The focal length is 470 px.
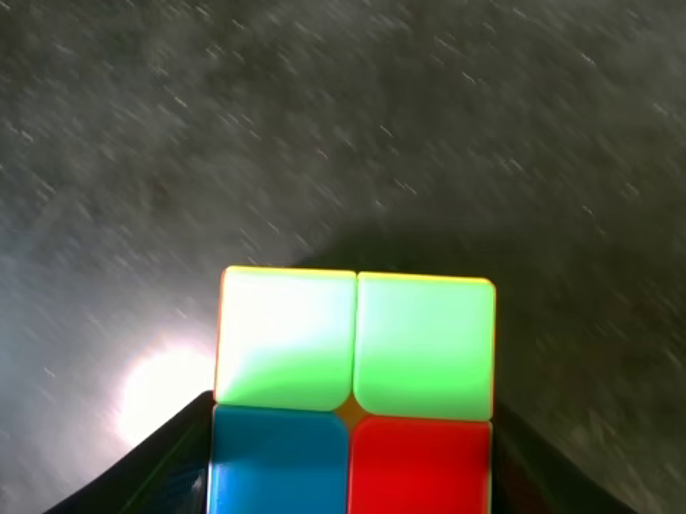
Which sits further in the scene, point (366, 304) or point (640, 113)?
point (640, 113)

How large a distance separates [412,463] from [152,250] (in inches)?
4.08

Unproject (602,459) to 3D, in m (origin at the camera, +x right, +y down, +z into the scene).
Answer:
(0.075, 0.058, 0.132)

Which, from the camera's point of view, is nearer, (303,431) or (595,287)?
(303,431)

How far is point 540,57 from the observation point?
140 mm

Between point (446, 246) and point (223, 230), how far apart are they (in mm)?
67

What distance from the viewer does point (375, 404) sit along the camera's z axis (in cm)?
8.4

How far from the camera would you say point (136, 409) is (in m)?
0.14

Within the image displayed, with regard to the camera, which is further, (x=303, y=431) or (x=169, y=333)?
(x=169, y=333)

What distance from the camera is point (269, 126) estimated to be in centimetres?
14.3

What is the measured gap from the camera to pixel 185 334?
141 mm

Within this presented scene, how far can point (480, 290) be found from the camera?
8.6 cm

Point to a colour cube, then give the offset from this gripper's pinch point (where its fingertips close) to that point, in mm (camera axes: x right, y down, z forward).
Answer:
(353, 386), offset (0, -8, -14)

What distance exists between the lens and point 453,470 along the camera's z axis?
81 mm

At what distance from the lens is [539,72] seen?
139 mm

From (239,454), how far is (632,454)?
11.5cm

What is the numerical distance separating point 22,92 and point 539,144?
0.526ft

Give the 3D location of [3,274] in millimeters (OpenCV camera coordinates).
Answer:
(-105, 6, 145)
